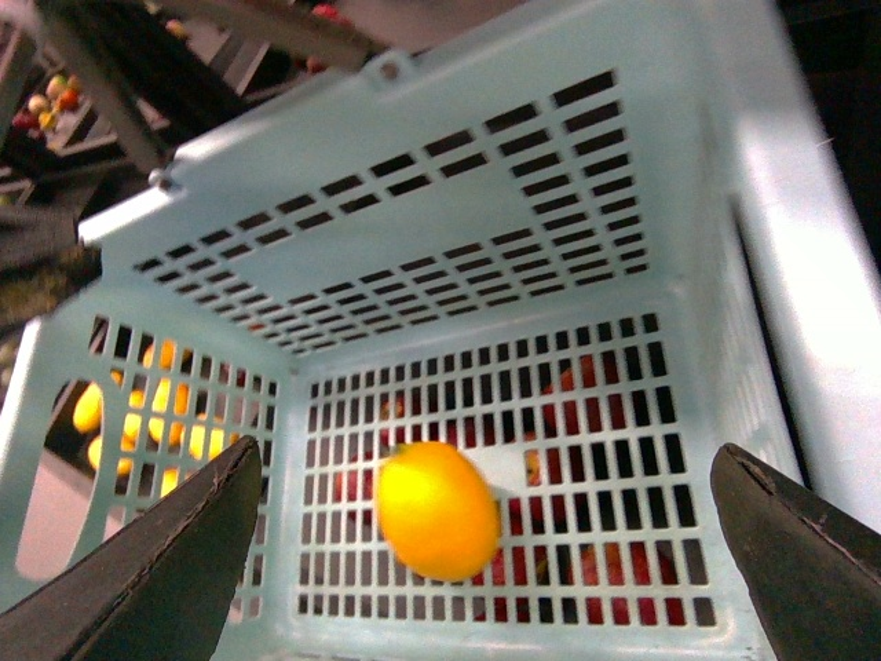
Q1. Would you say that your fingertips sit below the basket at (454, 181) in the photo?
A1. yes

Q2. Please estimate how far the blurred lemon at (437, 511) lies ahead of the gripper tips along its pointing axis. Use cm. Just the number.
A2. 14.7

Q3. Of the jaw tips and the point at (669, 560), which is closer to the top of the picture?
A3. the jaw tips

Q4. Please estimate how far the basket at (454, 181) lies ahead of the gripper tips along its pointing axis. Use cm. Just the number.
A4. 19.2

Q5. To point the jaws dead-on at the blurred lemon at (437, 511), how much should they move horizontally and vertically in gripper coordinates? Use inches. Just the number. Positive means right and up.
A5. (-0.4, -6.9)

